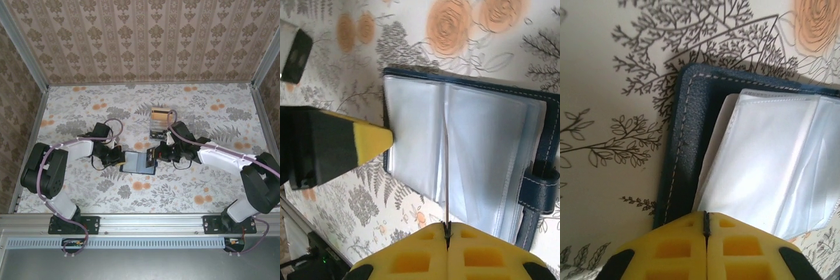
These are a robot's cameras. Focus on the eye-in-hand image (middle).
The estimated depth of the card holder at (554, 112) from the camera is 0.12 metres.
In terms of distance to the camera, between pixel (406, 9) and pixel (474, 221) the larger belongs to pixel (406, 9).
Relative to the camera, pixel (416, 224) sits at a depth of 0.24 metres.
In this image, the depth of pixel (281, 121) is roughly 0.18 metres.
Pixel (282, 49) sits 0.19 metres from the camera.
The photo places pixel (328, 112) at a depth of 0.21 metres.
